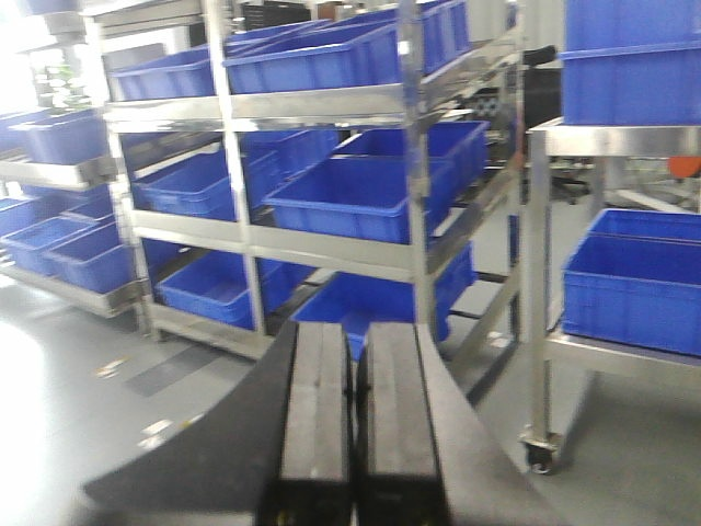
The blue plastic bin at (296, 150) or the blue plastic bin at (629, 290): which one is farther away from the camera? blue plastic bin at (296, 150)
